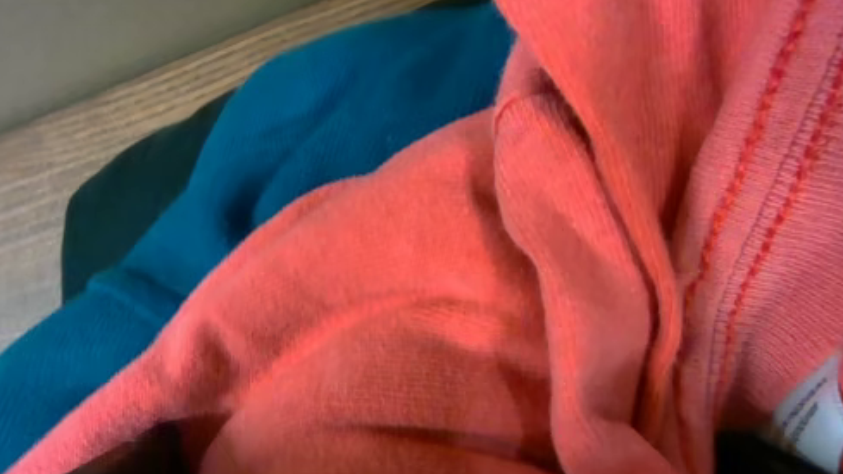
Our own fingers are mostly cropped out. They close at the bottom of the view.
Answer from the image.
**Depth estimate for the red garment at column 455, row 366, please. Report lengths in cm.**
8.5

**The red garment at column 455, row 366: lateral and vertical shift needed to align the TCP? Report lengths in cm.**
left by 0.0 and up by 2.0

